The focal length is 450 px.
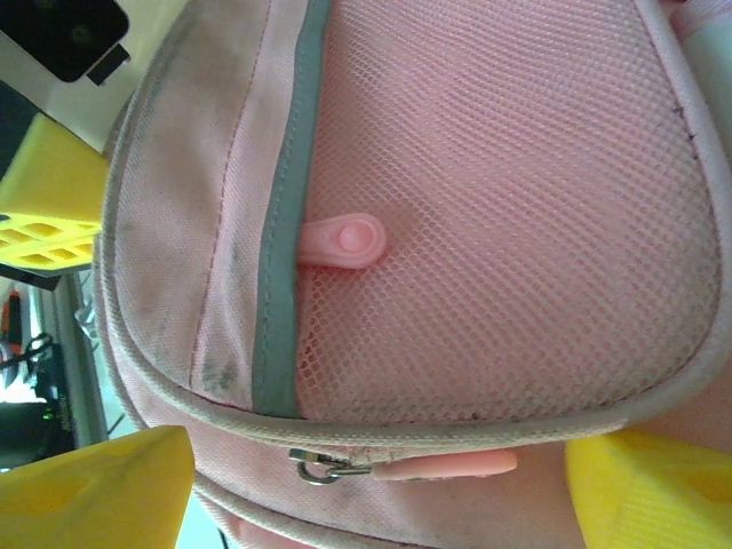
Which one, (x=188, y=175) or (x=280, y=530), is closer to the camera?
(x=280, y=530)

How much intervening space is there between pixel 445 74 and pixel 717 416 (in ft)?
0.318

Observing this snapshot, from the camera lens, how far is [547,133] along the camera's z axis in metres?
0.102

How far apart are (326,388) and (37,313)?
622 millimetres

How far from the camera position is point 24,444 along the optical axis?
424 mm

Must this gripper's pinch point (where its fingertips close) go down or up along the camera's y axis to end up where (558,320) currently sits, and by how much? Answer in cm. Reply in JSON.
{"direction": "up", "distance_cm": 2.6}

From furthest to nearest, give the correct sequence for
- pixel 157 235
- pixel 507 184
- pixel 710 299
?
pixel 157 235 > pixel 507 184 > pixel 710 299

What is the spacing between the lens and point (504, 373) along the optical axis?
0.288ft

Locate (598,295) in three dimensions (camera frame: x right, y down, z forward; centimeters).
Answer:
(4.5, 0.3, 8.7)

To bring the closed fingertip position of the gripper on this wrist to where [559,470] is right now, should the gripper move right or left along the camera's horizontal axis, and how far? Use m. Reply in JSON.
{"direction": "right", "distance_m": 0.038}

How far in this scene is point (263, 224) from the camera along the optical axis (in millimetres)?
116

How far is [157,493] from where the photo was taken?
0.080 m

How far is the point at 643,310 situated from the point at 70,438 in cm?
51.3

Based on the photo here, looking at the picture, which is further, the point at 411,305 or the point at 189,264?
the point at 189,264

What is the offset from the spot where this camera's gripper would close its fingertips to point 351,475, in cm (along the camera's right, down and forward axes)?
(-0.5, 0.9, 0.6)

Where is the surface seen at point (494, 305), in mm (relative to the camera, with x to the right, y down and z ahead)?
(26, 5, 93)

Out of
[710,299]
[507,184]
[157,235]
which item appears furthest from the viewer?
[157,235]

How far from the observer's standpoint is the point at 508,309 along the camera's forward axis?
92mm

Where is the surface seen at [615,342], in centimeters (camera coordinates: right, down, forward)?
(4.7, 1.2, 8.3)

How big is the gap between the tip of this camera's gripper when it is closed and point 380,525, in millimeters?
22

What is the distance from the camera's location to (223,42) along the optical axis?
15.0 centimetres

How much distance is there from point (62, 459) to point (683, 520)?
3.74 inches

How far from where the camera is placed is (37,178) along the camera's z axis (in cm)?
13.7

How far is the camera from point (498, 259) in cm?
9.6

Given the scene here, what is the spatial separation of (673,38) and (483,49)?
4.2 cm

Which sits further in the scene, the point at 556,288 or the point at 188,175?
the point at 188,175

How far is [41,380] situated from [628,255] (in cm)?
57.4
